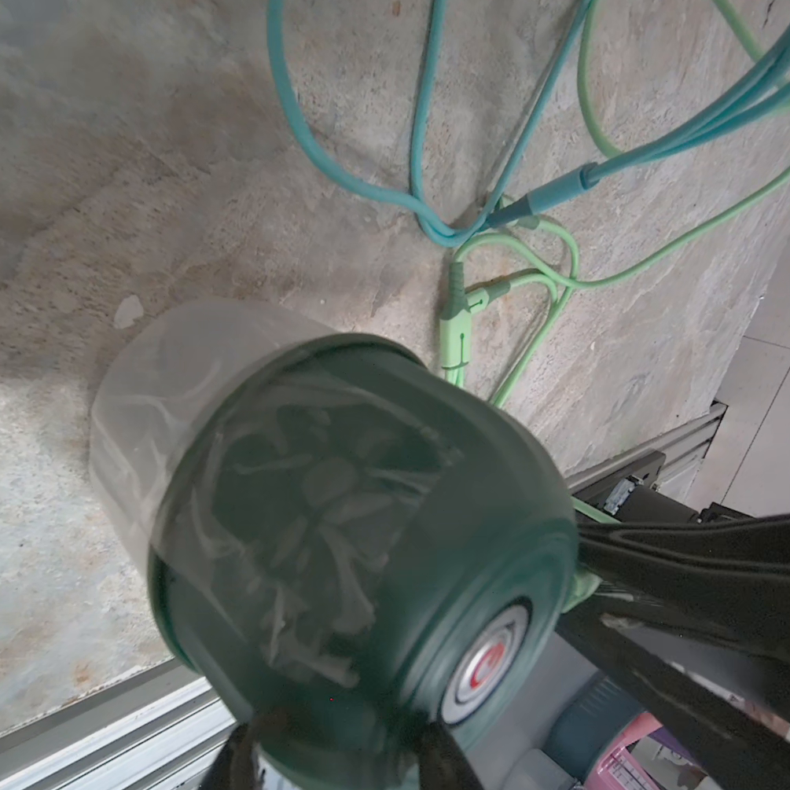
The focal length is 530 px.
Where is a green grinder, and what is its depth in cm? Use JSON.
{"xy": [332, 619], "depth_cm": 8.1}
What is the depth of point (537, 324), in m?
0.28
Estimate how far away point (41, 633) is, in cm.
16.1
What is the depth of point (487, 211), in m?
0.21
